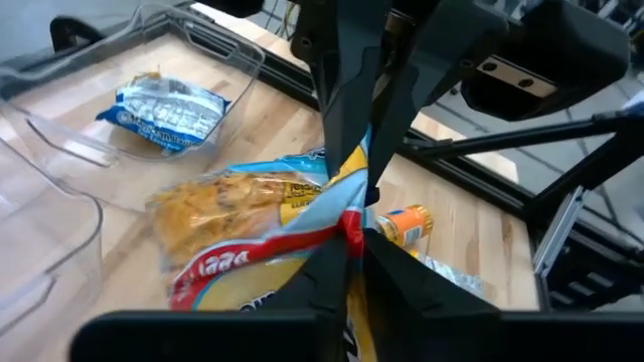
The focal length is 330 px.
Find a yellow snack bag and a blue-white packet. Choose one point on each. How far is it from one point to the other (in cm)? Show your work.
Yellow snack bag: at (242, 217), depth ≈ 12.0 cm
Blue-white packet: at (165, 111), depth ≈ 40.0 cm
Difference across the image ≈ 19.5 cm
Depth difference = 40.0 - 12.0 = 28.0 cm
Straight-line distance = √(difference across the image² + depth difference²) = √(19.5² + 28.0²) = 34.1 cm
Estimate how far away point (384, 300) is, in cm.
7.8
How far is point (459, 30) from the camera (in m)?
0.119
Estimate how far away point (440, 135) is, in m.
0.658
